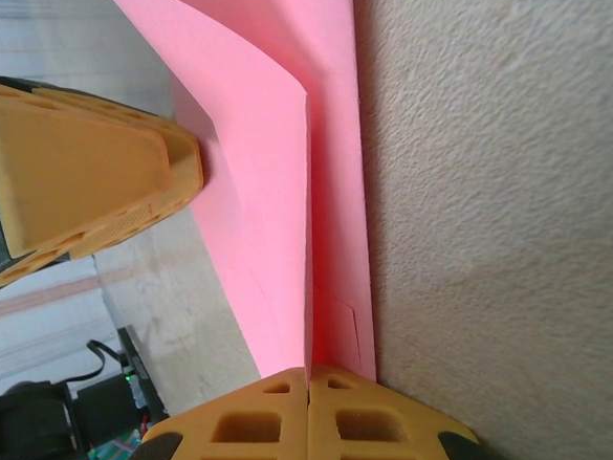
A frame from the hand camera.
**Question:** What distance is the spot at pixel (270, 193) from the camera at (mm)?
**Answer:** 92

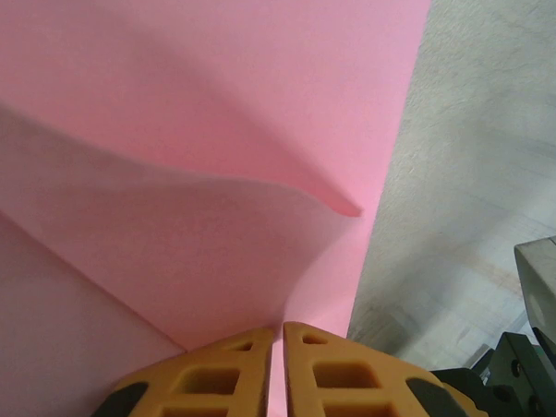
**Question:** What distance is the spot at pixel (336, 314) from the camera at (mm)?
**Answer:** 112

